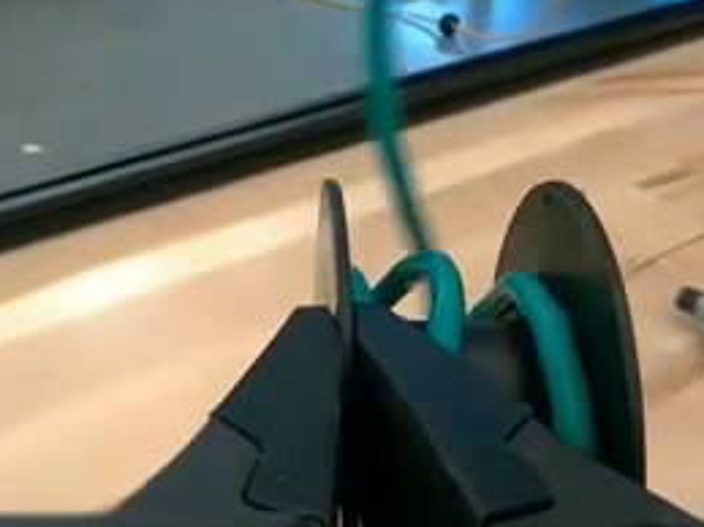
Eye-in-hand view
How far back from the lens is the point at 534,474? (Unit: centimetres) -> 6.7
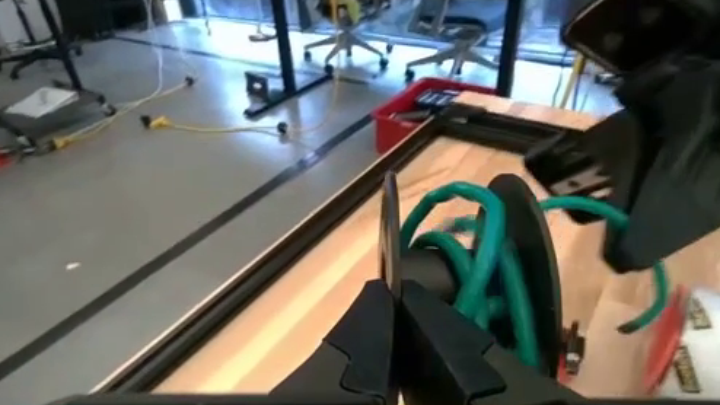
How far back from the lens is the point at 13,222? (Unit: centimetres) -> 209.7
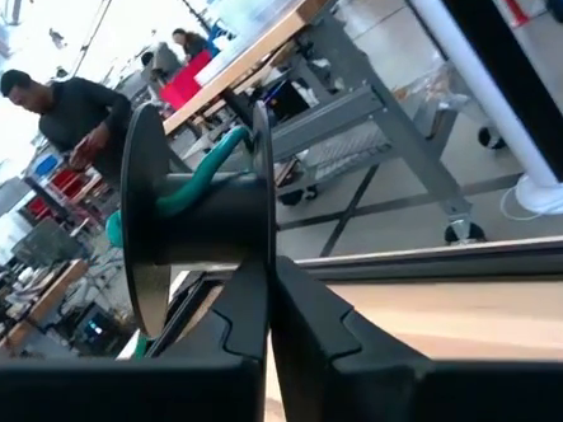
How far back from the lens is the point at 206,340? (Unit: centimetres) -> 6.1
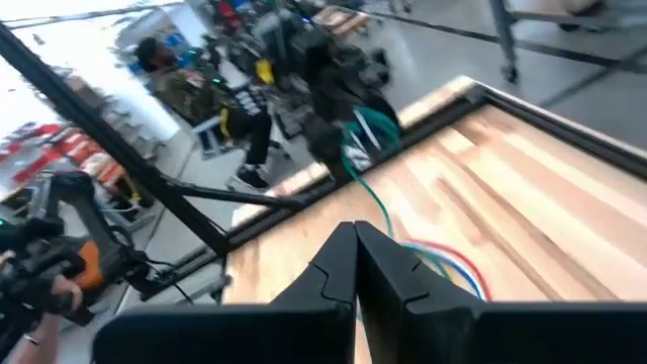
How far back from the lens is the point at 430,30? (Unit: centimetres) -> 350.2
